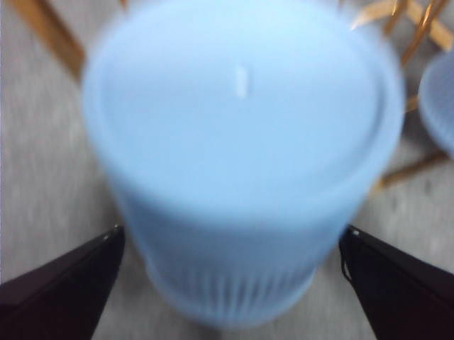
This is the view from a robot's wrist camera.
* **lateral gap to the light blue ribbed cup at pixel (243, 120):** 0.002 m right.
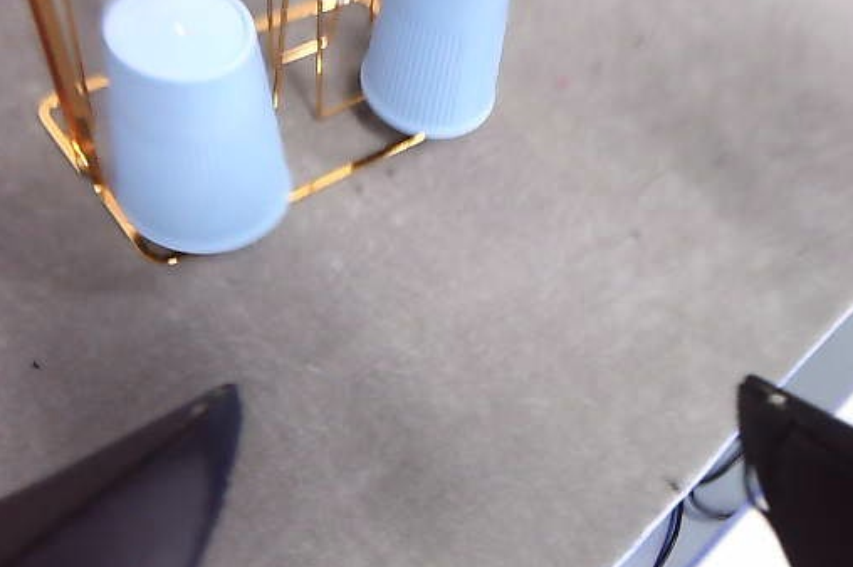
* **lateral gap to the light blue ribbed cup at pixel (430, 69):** 0.032 m left.
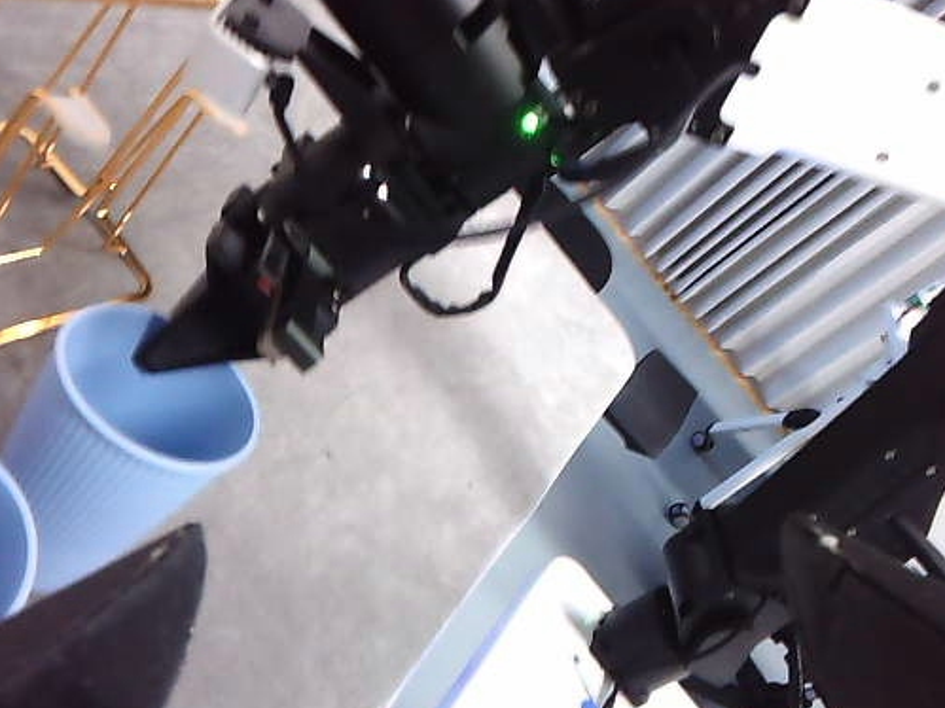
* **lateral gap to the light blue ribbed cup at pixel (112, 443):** 0.135 m left.
